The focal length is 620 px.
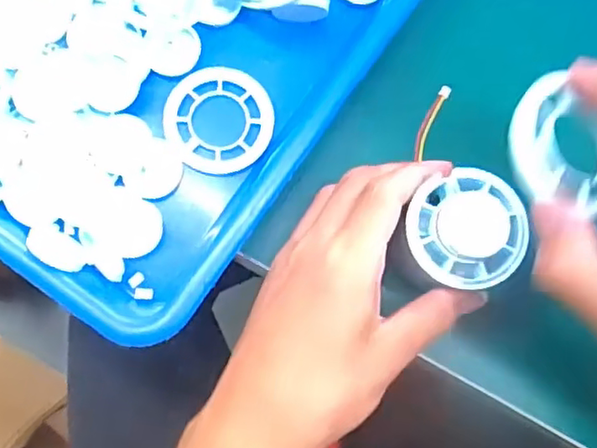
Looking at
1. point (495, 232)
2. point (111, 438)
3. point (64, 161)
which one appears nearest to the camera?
point (495, 232)

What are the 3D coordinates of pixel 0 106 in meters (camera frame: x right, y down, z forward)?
(-0.153, -0.060, 0.311)

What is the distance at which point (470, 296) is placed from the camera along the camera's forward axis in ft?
0.99

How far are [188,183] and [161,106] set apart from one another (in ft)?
0.15

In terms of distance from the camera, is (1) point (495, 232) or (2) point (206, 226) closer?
(1) point (495, 232)

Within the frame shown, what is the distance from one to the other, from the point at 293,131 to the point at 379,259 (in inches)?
4.00

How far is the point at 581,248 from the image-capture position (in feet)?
0.77

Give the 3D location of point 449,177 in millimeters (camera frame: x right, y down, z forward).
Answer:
(70, -22, 295)

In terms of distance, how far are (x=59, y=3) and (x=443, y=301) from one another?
24.8cm

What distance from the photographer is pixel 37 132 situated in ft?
1.04

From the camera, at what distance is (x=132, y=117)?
327 millimetres

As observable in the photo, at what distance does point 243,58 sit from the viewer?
1.135 feet

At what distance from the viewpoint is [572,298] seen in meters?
0.24

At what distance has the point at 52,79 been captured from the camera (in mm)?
318

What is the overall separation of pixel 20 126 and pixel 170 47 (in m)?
0.09

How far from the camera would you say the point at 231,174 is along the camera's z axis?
33.3cm

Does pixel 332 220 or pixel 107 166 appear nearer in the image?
pixel 332 220

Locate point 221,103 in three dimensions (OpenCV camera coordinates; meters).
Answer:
(-0.042, -0.066, 0.337)

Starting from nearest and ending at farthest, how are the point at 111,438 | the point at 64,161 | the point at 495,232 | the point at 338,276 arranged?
the point at 338,276 → the point at 495,232 → the point at 64,161 → the point at 111,438

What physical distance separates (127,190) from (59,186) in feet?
0.12

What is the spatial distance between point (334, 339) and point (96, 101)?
0.585ft

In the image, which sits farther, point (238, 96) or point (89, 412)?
point (89, 412)

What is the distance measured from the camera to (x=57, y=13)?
321 mm
